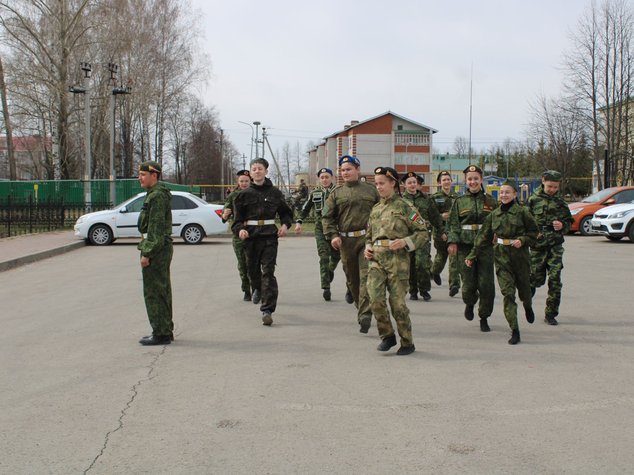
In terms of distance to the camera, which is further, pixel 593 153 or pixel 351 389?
pixel 593 153

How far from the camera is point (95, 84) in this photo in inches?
1726

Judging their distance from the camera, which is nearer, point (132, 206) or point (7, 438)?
point (7, 438)

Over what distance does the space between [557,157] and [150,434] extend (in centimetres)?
4335

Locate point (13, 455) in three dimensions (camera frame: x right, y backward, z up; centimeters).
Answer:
(-179, -365, -129)

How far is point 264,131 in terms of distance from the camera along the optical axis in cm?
6131

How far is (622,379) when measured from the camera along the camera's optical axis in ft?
16.6

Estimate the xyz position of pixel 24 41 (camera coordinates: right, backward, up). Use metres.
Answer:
(-17.73, -37.46, 11.90)

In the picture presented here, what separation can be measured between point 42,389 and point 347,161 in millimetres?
3969

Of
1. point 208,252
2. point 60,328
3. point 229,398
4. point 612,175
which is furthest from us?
point 612,175

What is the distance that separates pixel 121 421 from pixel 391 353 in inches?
106

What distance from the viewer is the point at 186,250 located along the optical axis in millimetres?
17706

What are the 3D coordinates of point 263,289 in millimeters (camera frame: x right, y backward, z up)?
(-653, -7477, -638)

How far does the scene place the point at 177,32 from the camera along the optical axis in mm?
45645

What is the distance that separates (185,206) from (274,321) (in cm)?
1241

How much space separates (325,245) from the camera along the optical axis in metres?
9.44

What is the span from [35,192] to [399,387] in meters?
37.5

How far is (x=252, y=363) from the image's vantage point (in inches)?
224

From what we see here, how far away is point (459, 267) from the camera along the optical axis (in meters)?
8.80

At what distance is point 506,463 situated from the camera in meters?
3.45

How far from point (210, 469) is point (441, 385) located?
2181 millimetres

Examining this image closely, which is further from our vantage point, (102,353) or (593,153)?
(593,153)

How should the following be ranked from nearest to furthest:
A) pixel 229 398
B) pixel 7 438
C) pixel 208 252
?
pixel 7 438
pixel 229 398
pixel 208 252
